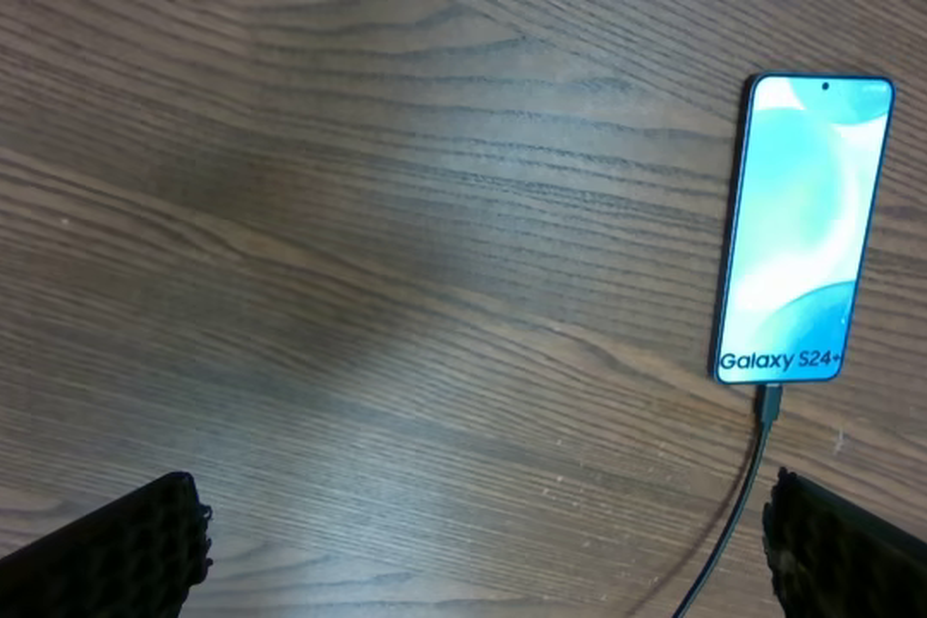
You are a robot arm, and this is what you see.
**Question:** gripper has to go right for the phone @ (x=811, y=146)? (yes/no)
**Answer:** yes

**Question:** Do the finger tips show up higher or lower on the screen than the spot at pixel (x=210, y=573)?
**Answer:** higher

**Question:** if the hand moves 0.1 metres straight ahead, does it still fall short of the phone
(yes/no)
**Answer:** yes

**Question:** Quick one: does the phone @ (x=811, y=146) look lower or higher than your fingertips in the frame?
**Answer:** higher

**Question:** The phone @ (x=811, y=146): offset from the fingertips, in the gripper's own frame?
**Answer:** right: 0.167 metres, then up: 0.025 metres, then forward: 0.210 metres

